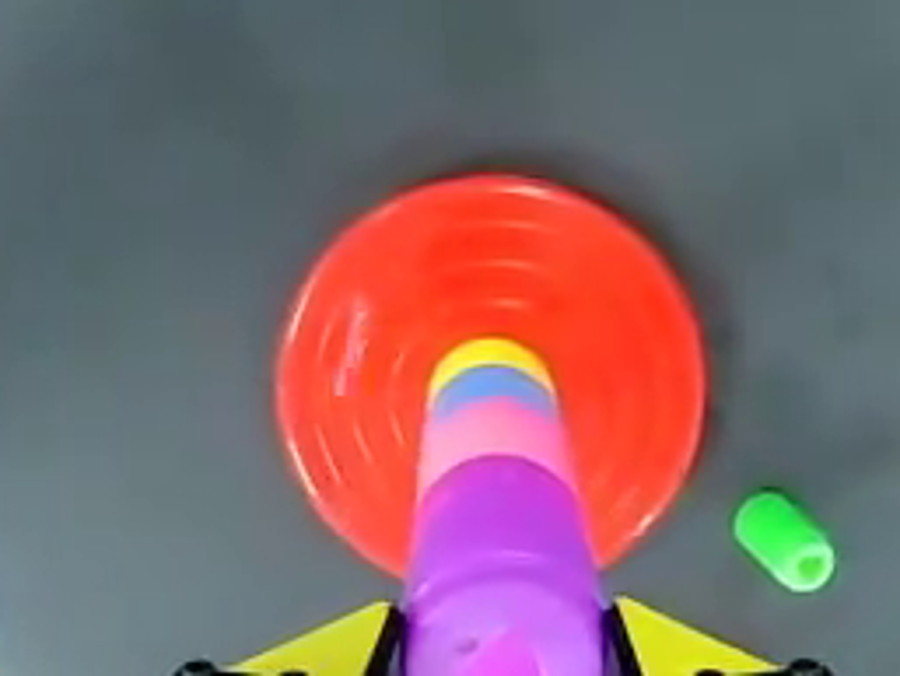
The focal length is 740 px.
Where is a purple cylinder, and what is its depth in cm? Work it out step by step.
Location: (506, 593)
Edge pixels: (404, 602), (600, 602)
Size in the image = 600 − 404 = 196 px
True size ≈ 2.9 cm
Depth = focal length × true size / size in the image = 740 × 2.9 / 196 = 10.9 cm
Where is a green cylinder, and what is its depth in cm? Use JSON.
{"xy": [775, 534], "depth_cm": 28.6}
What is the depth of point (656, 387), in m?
0.280
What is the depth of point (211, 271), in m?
0.286
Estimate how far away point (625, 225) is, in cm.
27.2
